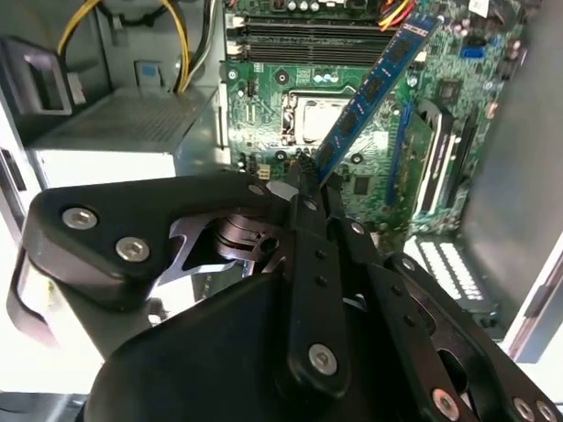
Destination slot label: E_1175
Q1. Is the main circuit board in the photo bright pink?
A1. No, the main circuit board is green.

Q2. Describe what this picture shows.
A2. A black mechanical gripper holds a blue memory module over a green motherboard inside an open computer case.

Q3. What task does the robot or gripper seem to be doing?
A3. installing or removing a memory module

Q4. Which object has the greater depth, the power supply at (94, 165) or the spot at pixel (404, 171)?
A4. spot at pixel (404, 171)

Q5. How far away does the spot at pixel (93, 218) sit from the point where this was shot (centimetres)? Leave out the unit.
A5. 7.4

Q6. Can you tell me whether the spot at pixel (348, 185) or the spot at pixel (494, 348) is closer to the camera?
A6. spot at pixel (494, 348)

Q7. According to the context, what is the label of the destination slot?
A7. E_1175

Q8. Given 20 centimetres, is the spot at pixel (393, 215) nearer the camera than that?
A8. no

